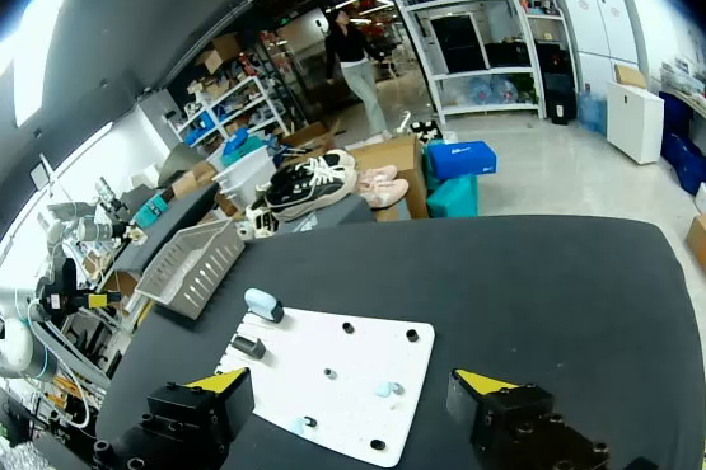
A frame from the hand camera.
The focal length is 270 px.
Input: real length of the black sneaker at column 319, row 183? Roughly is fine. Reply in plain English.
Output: around 11 inches
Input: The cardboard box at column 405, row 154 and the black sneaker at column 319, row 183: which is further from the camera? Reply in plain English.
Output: My answer is the cardboard box.
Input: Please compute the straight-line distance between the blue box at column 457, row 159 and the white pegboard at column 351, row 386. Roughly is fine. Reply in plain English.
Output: roughly 48 inches
